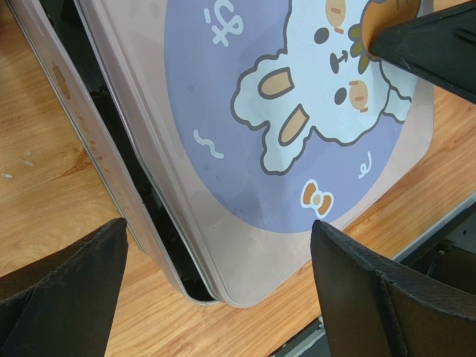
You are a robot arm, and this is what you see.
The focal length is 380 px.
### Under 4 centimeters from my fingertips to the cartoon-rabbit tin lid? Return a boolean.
False

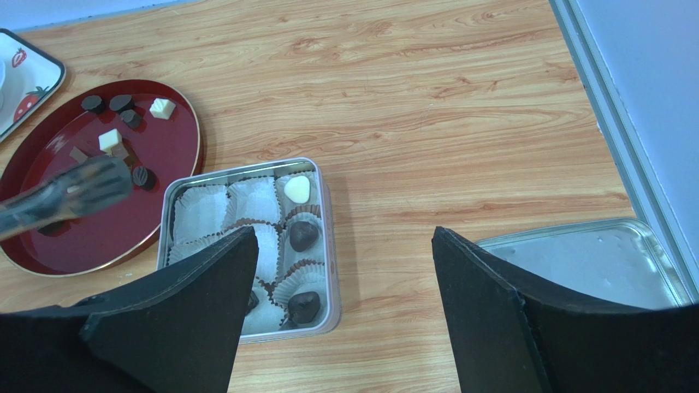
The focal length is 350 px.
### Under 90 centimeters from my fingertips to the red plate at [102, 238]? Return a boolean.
True

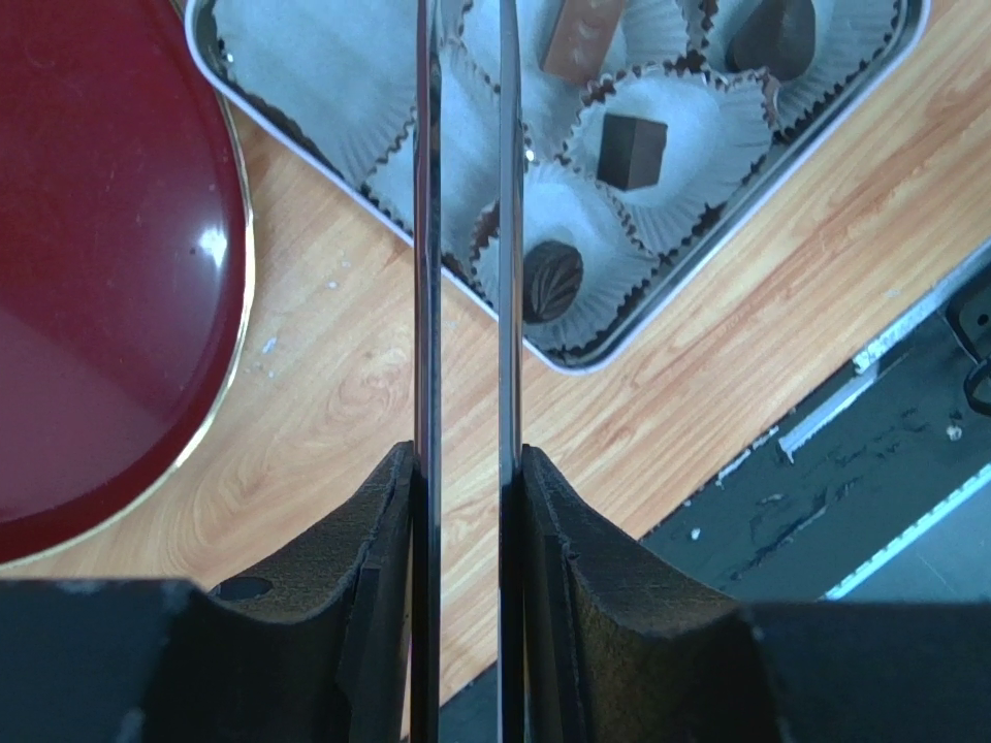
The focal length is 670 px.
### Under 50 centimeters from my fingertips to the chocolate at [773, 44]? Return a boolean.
True

